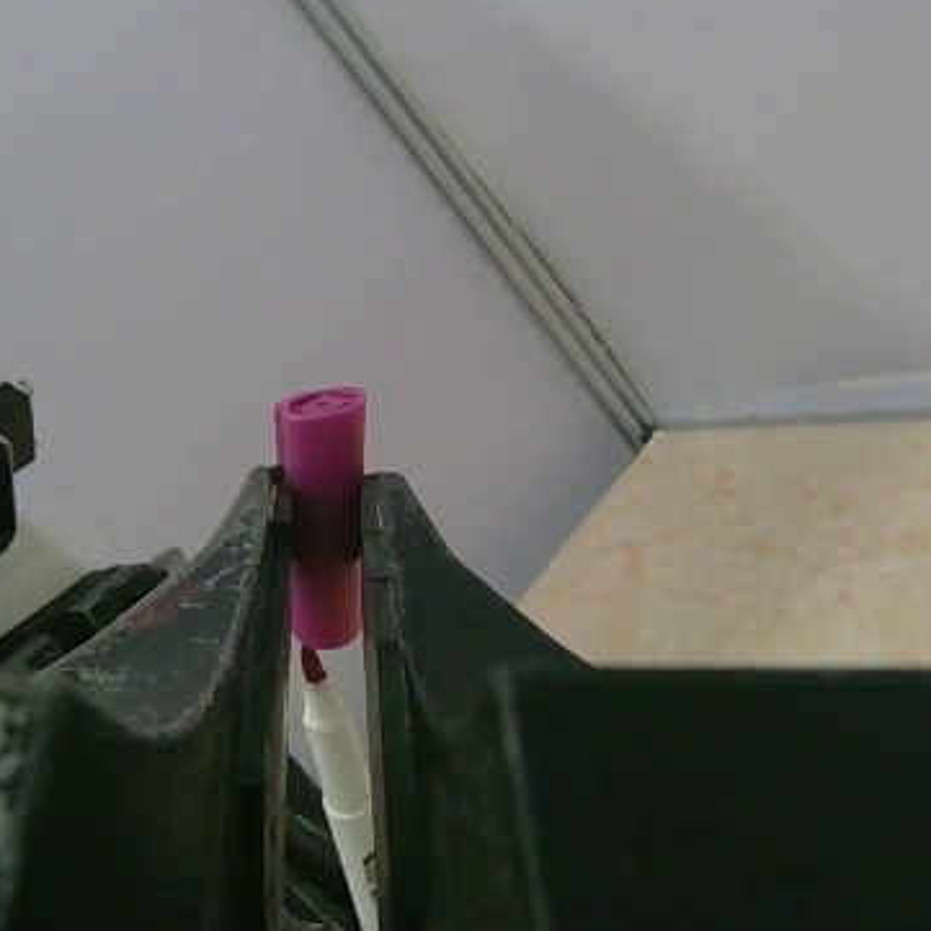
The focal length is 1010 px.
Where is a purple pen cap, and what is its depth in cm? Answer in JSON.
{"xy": [321, 424], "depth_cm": 13.8}
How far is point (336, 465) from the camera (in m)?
0.140
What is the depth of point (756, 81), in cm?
68.4
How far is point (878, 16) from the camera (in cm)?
59.5
